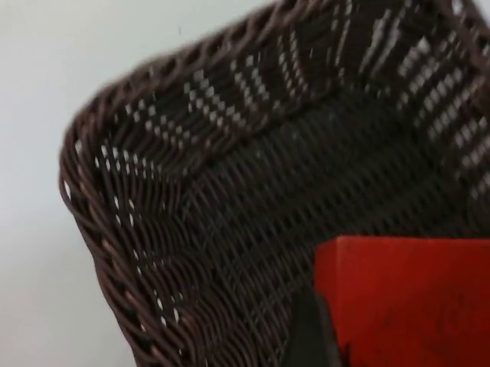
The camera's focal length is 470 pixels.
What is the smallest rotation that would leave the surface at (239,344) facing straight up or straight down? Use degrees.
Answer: Roughly 62 degrees.
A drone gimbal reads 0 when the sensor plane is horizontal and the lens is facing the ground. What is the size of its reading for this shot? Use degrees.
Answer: Roughly 11 degrees.
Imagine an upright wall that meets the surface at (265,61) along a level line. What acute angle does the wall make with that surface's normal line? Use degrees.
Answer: Roughly 71 degrees.
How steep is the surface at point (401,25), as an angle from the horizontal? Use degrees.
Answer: Roughly 63 degrees.
